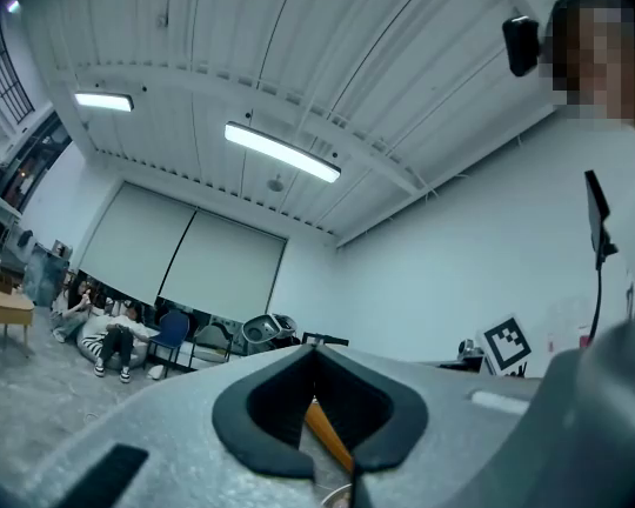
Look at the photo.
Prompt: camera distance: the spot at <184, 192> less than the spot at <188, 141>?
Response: No

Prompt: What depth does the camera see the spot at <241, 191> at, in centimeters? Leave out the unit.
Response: 291

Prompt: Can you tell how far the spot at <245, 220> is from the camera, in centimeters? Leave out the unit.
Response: 316

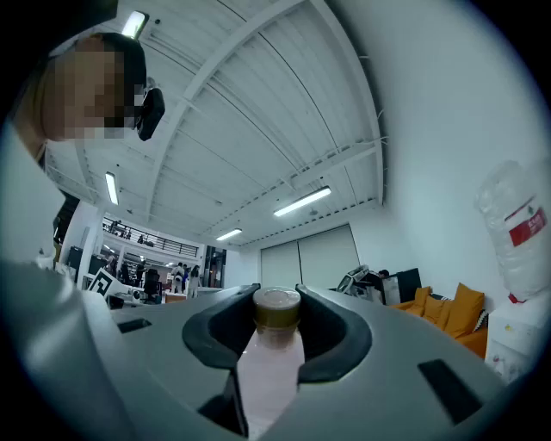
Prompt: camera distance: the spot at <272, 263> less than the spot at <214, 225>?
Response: No

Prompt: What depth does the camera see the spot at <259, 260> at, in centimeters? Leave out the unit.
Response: 527

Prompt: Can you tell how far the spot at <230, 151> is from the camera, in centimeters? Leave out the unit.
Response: 182

